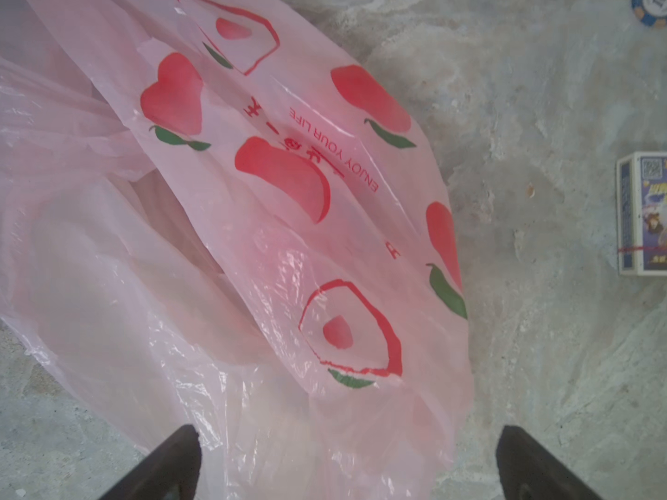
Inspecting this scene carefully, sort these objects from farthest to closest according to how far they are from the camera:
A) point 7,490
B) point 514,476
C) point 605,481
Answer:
point 7,490 > point 605,481 > point 514,476

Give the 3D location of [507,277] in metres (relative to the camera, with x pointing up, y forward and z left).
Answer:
(-0.022, 0.250, -0.145)

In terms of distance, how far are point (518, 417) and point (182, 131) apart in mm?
315

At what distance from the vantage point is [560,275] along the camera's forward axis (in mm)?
247

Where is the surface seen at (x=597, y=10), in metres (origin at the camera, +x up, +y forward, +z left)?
(0.193, 0.264, -0.229)

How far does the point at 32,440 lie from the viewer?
0.899ft

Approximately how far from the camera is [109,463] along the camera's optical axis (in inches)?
10.50

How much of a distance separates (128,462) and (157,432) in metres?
0.047

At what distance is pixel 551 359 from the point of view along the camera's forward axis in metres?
0.243

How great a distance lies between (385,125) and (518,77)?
14.0cm

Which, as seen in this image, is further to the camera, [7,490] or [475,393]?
[7,490]

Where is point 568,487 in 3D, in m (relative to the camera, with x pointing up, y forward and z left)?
(-0.048, 0.064, -0.051)

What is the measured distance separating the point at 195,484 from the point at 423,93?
28.6cm

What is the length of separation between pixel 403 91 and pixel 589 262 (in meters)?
0.205

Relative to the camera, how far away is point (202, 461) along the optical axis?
0.236 meters

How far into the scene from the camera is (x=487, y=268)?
25.2 cm

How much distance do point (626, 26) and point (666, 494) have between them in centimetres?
36.0

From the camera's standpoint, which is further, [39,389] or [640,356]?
[39,389]

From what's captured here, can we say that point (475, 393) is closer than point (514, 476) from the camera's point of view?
No

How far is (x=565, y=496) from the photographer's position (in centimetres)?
6.2

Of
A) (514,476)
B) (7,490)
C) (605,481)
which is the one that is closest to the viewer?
(514,476)

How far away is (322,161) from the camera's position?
0.201 meters

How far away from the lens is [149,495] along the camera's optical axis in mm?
71
